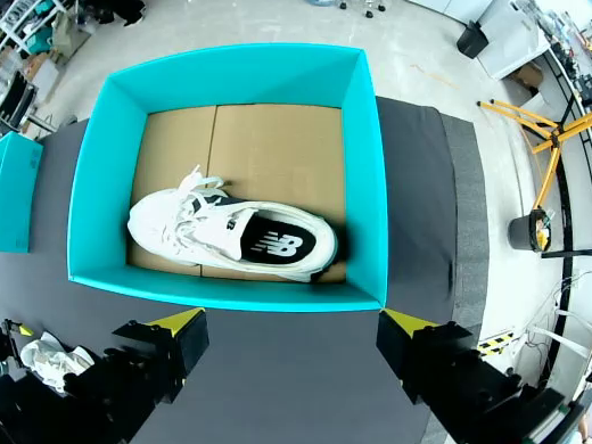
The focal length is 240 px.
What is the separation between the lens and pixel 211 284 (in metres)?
0.278

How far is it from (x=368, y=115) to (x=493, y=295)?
1574 mm

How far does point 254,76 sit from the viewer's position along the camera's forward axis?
0.290 m

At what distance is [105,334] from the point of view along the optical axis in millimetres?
312

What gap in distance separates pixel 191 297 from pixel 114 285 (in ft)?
0.326

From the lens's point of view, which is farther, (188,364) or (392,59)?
(392,59)

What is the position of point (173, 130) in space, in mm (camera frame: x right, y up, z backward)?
(-210, 158, -352)

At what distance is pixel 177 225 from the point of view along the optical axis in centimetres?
25.2

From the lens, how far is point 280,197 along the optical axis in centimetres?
34.6

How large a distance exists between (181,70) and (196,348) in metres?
0.334

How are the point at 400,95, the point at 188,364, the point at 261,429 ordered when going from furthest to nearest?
the point at 400,95 > the point at 261,429 > the point at 188,364

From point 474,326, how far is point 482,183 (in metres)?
0.281

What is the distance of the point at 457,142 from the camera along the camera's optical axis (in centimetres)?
37.6

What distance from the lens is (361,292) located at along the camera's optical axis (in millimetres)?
252

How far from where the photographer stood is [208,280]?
29.8 cm

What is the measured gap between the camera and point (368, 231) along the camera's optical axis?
9.77 inches

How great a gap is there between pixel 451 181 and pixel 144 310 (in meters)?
0.582

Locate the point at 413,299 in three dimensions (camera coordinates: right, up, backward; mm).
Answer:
(190, -125, -338)

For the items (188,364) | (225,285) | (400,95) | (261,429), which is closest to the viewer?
(188,364)

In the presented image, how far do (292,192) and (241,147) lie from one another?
0.107 metres

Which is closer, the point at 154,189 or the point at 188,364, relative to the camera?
the point at 188,364

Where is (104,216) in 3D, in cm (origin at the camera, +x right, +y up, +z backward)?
(-28.1, 0.9, -26.8)

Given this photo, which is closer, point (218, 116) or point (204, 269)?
point (204, 269)
